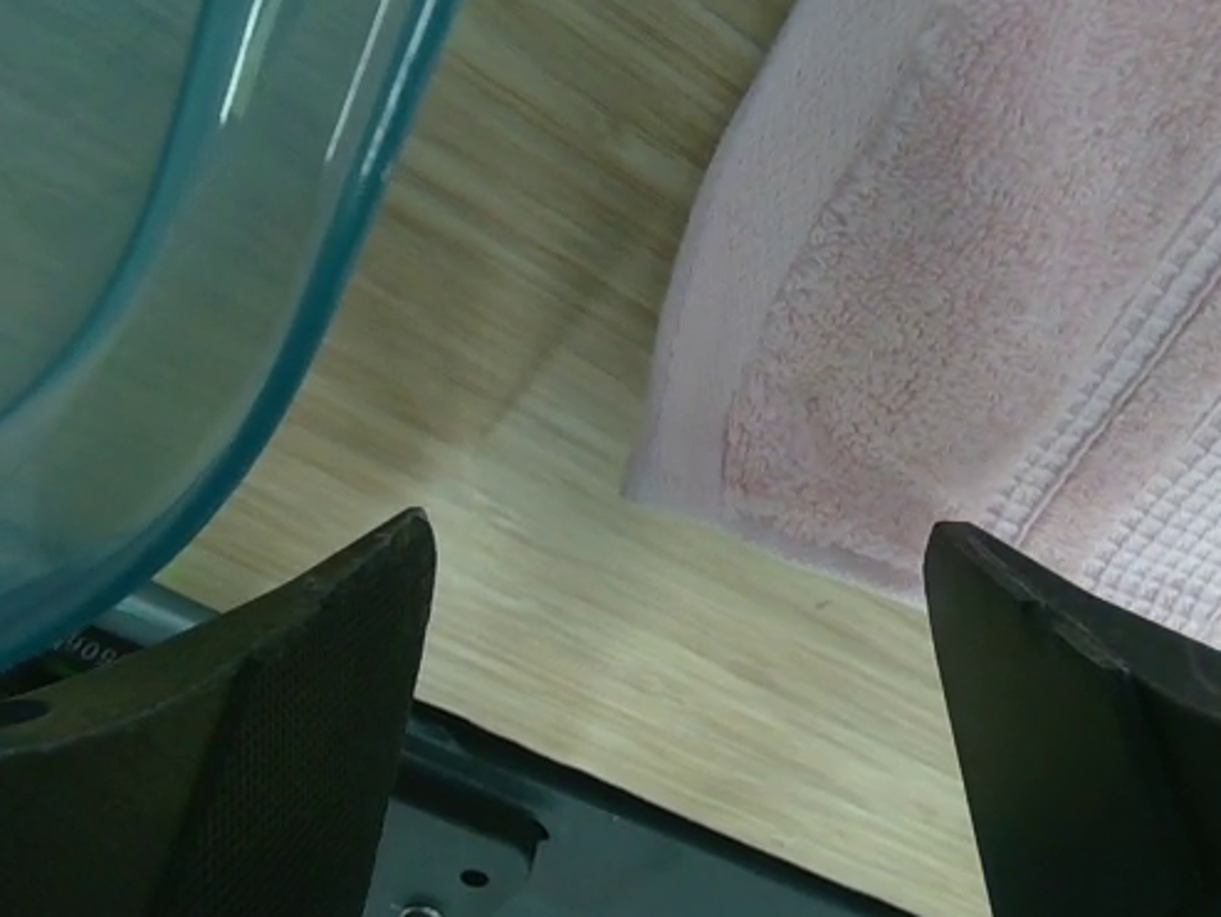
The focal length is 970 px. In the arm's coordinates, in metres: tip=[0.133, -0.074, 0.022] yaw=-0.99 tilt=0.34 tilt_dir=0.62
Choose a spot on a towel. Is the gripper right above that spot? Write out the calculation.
Towel: pixel (1088, 250)
Where the gripper would land: (689, 499)
Error right in the image ≈ 0.056 m
Error up in the image ≈ 0.045 m
Image right, in the arm's axes = (cos(yaw), sin(yaw)) = (cos(-0.99), sin(-0.99)) = (0.549, -0.836)
Image up, in the arm's axes = (-sin(yaw), cos(yaw)) = (0.836, 0.549)
Move = error right · image right + error up · image up = 0.056 · (0.549, -0.836) + 0.045 · (0.836, 0.549) = (0.068, -0.022) m
Target = tip + move = (0.133, -0.074) + (0.068, -0.022) = (0.201, -0.096) m
Length of the move = √(0.068² + (-0.022)²) = 0.071 m
Lined up (within 0.02 m)? 0.071 ≥ 0.02, so no
